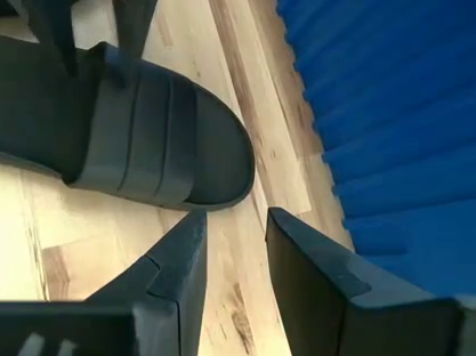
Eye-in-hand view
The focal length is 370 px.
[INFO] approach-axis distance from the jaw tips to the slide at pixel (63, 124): 13 cm
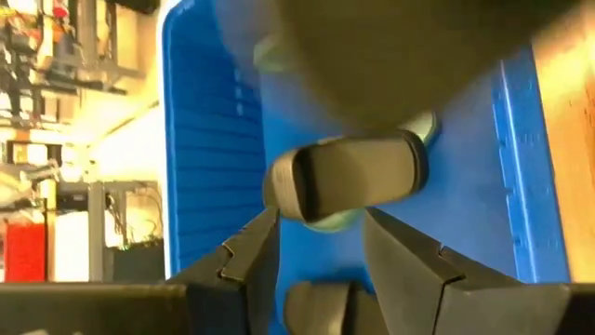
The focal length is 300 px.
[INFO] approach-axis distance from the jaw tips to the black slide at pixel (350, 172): 28 cm
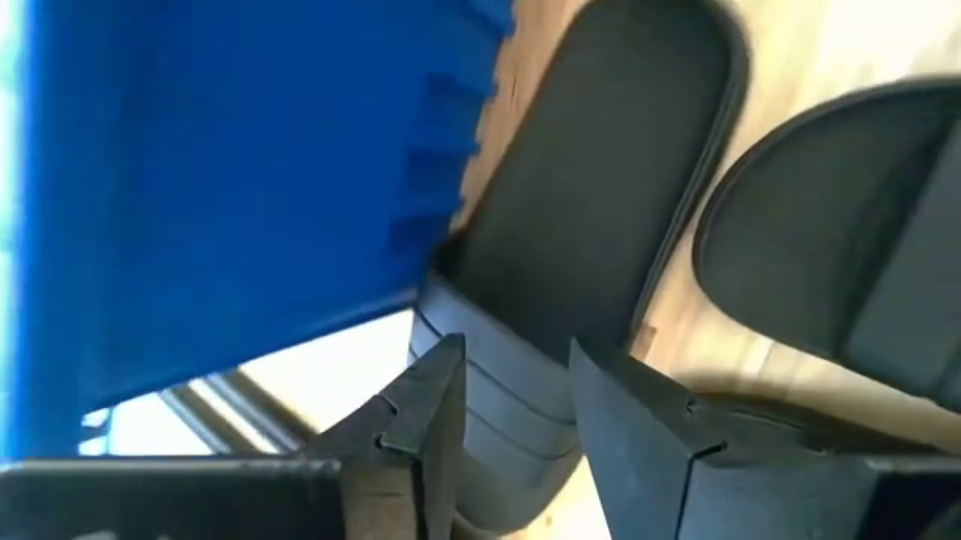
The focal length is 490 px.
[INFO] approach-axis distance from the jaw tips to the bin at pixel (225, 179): 4 cm
